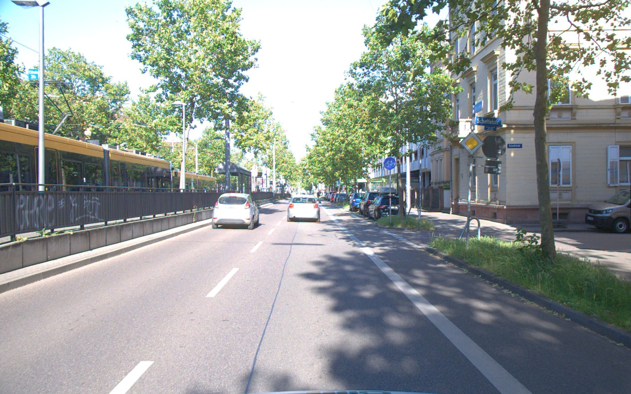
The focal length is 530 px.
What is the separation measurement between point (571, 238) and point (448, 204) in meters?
20.7

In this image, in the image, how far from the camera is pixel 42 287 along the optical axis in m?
8.33

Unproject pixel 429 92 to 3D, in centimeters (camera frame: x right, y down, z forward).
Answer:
(510, -453, 2488)

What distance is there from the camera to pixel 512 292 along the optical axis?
8598mm

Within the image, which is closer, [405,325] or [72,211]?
[405,325]

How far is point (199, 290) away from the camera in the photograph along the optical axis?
8.33 m

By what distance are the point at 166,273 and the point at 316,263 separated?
3.35 m

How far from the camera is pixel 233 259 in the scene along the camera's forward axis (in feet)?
39.3

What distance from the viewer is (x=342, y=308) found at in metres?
7.15

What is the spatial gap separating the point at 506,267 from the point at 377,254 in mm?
4021

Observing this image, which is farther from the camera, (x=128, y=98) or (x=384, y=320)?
(x=128, y=98)

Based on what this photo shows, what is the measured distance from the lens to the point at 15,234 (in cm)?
921

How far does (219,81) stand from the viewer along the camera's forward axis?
27.5 meters

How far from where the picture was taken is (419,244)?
16.5 metres

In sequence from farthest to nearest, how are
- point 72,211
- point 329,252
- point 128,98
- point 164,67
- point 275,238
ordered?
point 128,98, point 164,67, point 275,238, point 329,252, point 72,211

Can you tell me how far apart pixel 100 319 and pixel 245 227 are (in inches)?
611

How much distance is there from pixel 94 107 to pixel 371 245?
51.4m

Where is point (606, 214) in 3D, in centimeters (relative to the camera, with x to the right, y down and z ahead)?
(1226, 85, 2277)

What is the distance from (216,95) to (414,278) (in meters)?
19.1

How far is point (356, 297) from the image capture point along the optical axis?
7.92 meters

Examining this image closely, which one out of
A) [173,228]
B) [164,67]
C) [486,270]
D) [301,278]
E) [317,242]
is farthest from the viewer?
[164,67]

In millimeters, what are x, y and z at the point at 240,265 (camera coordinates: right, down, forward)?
(-1716, 1445, 11295)

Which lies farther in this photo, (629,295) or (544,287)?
(544,287)
